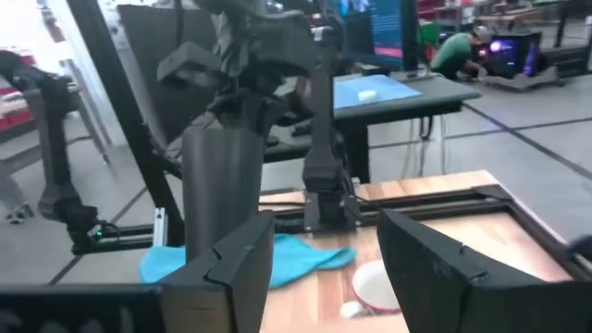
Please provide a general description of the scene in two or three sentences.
The view shows a robotic workstation inside a large indoor space with a grey floor, with dark gripper jaws at the lower edge of the image. Black robotic arms stand around a work surface on which a cloth and a round, pale object rest. In the background, there are a desk with a monitor and a person crouching near some equipment.
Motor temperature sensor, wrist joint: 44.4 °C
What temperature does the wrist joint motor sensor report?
The wrist joint motor sensor reports a temperature of 44.4 °C.
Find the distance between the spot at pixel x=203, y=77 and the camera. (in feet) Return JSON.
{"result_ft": 0.9}
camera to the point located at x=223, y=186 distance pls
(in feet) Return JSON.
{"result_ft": 0.9}
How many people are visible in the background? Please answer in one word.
One.
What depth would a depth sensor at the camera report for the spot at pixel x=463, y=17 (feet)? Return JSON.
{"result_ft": 14.7}
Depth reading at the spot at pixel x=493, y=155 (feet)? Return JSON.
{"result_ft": 8.3}
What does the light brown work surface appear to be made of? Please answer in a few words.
Wood or wood-effect laminate.
